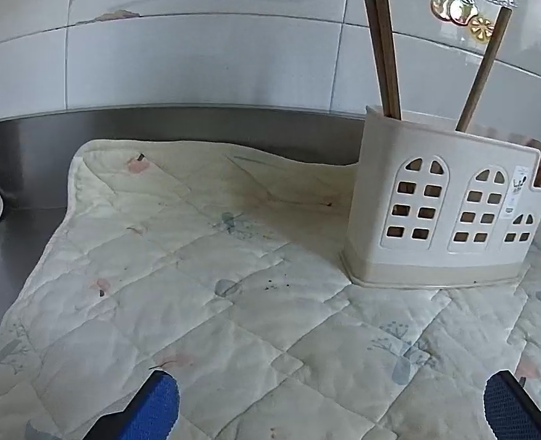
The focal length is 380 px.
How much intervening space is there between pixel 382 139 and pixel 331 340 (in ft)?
0.486

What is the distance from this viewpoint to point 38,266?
0.312 m

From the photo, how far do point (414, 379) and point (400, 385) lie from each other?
1.3cm

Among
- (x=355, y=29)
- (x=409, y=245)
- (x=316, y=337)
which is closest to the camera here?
(x=316, y=337)

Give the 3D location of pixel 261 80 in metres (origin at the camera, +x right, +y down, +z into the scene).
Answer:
(-0.015, -0.161, 0.418)

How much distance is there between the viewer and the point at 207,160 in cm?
41.8

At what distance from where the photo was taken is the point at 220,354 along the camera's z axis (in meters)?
0.234

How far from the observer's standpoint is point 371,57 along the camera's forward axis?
405 mm

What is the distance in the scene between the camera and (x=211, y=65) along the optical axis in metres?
0.409

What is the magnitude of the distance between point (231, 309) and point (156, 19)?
331 millimetres

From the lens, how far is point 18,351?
0.706ft

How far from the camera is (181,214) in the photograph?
0.407 meters

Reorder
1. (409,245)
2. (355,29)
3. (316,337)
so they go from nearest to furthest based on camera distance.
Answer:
(316,337), (409,245), (355,29)

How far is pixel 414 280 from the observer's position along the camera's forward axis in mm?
312

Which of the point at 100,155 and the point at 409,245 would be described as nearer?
the point at 409,245

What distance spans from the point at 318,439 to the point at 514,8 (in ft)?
1.708

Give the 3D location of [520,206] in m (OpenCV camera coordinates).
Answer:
(0.223, -0.018, 0.289)

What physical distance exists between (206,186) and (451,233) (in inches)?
10.36

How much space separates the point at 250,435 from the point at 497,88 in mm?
480

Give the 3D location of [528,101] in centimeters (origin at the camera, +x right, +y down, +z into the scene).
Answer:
(34.2, -17.6, 41.6)

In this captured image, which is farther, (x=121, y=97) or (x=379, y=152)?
(x=121, y=97)

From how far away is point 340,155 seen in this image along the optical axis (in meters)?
0.432
